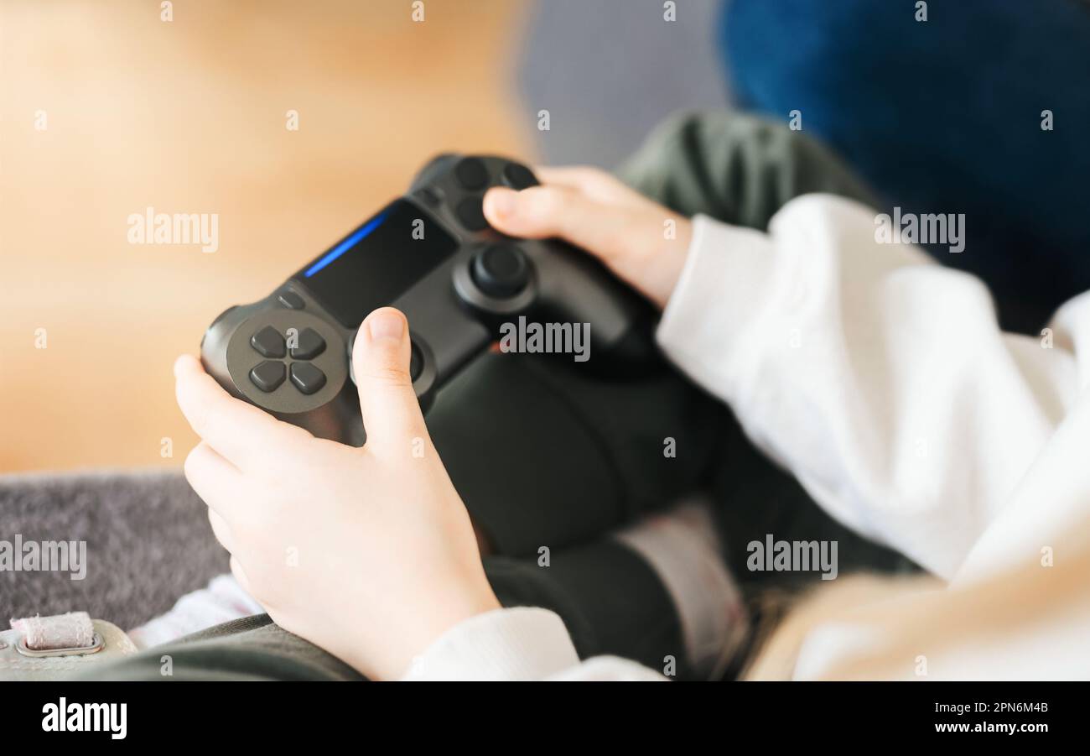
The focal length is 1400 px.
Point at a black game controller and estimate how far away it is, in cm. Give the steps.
Pixel: (429, 293)
Edge pixels: (200, 355), (593, 260)
Size in the image = sqrt((593 - 200)**2 + (355 - 260)**2) = 404 px
Physical size ~ 13.2 cm
Distance = focal length * physical size / size in the image = 1400 * 13.2 / 404 = 45.7 cm
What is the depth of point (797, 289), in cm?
51.1
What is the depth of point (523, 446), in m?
0.501
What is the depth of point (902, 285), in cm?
52.2
